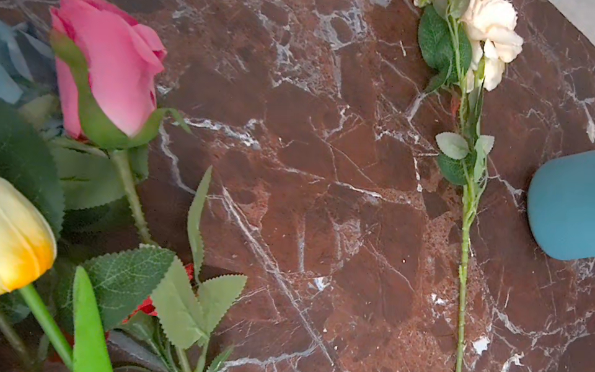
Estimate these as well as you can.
Estimate the camera's range to the spot at pixel (176, 128). Tell me briefly.
Answer: Depth: 28.8 cm.
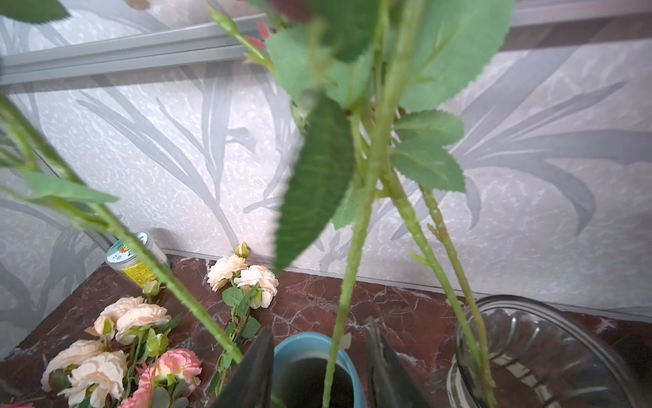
Estimate the camera's range to the spot at pixel (520, 102). Tell me briefly.
Answer: Depth: 24.1 cm.
